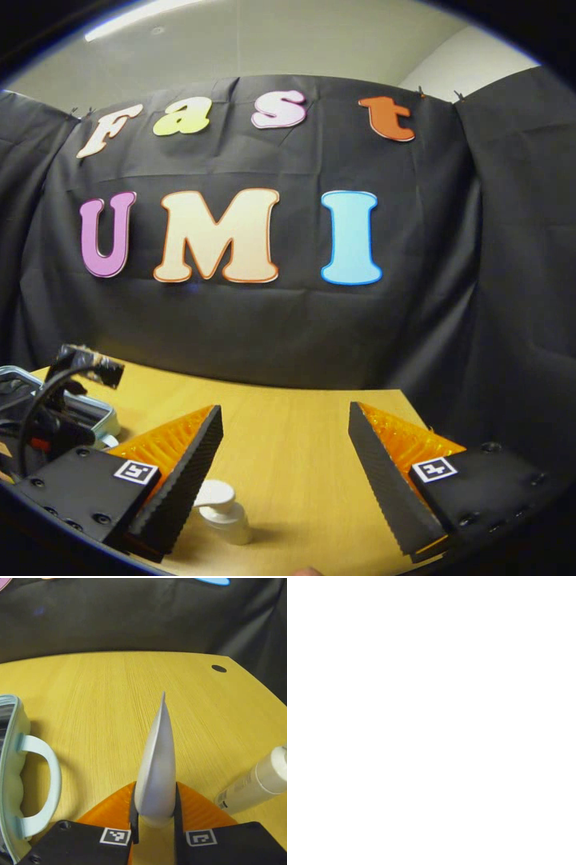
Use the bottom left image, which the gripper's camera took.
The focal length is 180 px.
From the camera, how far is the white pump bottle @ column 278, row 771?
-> 4 inches
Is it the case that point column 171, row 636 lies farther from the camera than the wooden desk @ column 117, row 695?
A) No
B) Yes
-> B
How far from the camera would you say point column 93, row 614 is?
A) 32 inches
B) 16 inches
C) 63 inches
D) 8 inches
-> B
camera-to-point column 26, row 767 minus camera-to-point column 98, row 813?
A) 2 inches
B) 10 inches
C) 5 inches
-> C
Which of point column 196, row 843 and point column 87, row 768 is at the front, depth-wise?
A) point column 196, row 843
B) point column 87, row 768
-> A
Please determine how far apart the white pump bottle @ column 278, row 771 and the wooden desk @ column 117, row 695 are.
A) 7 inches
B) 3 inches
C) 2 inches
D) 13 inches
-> D
